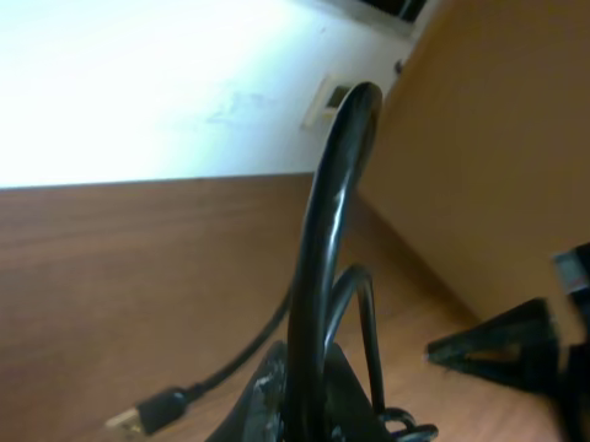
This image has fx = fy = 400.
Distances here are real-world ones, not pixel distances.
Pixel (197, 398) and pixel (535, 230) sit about 69cm from each other.
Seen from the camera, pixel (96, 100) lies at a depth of 58cm.
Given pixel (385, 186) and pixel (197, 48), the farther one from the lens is pixel (385, 186).
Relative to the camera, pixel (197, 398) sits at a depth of 49cm.
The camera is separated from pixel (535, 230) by 77cm.
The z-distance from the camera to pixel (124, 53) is 56cm.
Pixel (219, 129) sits 76cm from the camera.
